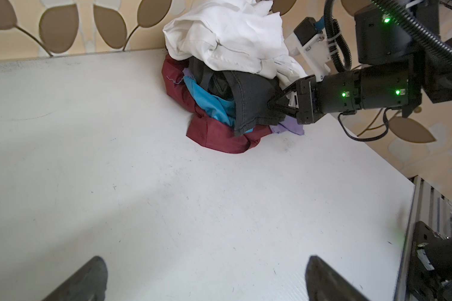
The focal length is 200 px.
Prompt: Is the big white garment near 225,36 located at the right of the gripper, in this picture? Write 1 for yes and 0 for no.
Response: 1

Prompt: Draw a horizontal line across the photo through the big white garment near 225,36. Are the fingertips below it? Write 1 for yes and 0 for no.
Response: 1.

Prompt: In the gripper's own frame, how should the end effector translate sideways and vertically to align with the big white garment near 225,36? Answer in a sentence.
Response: The alignment correction needed for the big white garment near 225,36 in the gripper's own frame is 3.8 cm to the right and 10.2 cm up.

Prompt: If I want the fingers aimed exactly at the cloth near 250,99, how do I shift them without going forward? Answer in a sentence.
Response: Go 8.7 cm to the right and 0.2 cm up.

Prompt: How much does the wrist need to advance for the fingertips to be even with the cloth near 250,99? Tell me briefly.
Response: 32.3 cm in the pointing direction.

